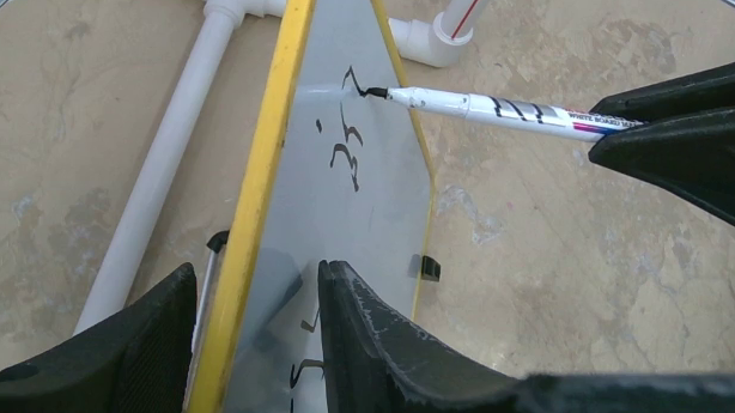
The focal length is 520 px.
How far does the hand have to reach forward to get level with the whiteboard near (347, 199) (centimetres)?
Depth-wise, along the approach, the whiteboard near (347, 199) lies in front of the fingers by 3.1 cm.
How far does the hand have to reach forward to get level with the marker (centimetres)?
Depth-wise, along the approach, the marker lies in front of the fingers by 5.9 cm.
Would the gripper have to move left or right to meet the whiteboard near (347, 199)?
Relative to the gripper, the whiteboard near (347, 199) is on the right.
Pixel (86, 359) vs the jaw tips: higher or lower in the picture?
In the picture, pixel (86, 359) appears lower than the jaw tips.
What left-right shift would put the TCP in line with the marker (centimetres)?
With respect to the gripper tips, the lateral displacement of the marker is 7.7 cm to the right.
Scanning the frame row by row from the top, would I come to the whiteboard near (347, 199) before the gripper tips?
Yes.
